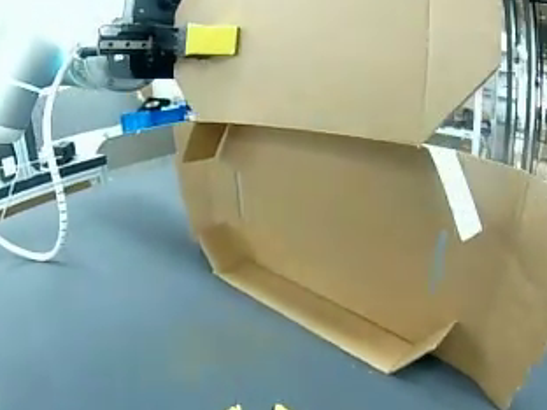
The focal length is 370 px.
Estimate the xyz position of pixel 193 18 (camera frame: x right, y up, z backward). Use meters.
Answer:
(-0.062, 0.157, -0.272)

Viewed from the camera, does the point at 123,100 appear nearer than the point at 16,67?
No

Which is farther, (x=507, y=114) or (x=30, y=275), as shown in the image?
(x=507, y=114)

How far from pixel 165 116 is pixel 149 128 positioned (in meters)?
0.530

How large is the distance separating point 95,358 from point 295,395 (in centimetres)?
14.6

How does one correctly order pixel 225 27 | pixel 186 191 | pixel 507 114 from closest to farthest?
1. pixel 225 27
2. pixel 186 191
3. pixel 507 114

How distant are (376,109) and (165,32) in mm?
203

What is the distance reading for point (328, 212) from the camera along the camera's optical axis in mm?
268

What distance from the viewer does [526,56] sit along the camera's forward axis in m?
2.045

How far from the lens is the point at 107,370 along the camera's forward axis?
8.40 inches

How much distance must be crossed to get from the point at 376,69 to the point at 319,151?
0.303ft

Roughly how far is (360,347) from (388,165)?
12.2 cm

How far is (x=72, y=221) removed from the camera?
1.741ft

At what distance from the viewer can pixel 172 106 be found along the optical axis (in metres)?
2.420

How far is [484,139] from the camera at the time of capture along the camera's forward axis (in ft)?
7.752

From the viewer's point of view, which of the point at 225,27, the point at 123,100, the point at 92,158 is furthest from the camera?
the point at 123,100

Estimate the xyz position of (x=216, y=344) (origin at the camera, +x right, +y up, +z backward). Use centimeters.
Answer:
(-4.0, -9.6, -24.2)

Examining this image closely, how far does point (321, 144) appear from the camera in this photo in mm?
254

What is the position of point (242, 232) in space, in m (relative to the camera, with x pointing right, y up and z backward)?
(-0.029, -0.026, -0.353)

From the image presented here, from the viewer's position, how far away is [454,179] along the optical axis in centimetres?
17.2

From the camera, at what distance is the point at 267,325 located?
263mm

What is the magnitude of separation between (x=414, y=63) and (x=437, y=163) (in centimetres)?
4.9

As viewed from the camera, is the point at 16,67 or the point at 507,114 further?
the point at 507,114
